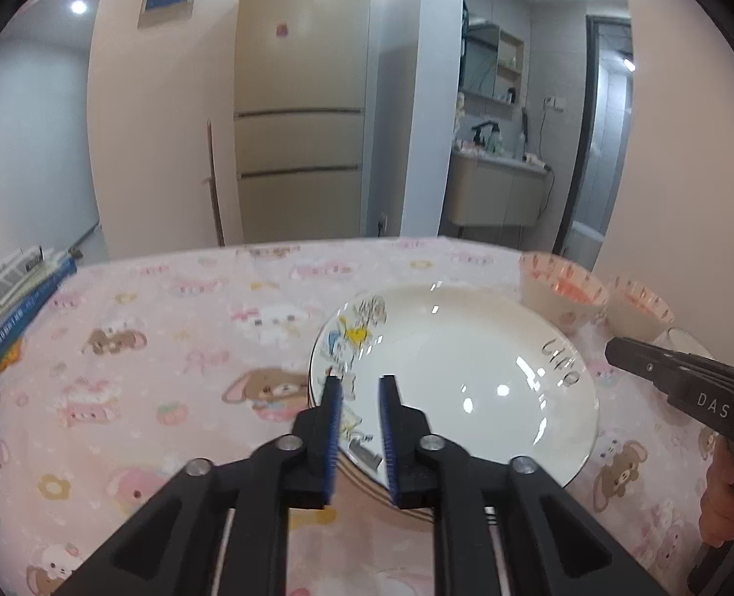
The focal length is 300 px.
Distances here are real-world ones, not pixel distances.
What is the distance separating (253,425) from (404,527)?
121 mm

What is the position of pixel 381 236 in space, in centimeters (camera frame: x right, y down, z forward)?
(8.6, -35.7, 172.2)

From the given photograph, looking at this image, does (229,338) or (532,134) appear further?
(532,134)

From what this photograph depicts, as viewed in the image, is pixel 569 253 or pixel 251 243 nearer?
pixel 251 243

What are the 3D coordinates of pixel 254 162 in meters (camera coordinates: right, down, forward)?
(-0.427, -0.525, 1.024)

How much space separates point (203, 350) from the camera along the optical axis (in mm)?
243

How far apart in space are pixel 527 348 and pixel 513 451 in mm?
95

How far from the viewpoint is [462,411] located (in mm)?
196

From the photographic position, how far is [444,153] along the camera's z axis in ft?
4.40

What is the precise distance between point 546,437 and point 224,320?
301mm

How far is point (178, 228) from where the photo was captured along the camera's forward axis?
56.43 inches

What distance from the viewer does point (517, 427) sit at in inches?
7.03

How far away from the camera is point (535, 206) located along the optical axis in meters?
1.75

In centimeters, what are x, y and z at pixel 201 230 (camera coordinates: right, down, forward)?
(-92.6, -38.7, 148.6)

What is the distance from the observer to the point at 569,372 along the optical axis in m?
0.19

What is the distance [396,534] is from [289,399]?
4.85 inches

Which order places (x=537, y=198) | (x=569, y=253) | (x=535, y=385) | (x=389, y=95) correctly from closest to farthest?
(x=535, y=385), (x=389, y=95), (x=537, y=198), (x=569, y=253)

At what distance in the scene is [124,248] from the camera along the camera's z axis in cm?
135.3

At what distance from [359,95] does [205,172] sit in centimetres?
88.2

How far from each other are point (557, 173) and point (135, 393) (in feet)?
7.69

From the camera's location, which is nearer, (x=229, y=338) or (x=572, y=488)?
(x=572, y=488)

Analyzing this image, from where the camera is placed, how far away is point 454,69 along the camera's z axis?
43.22 inches

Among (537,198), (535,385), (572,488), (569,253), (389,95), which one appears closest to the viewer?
(572,488)
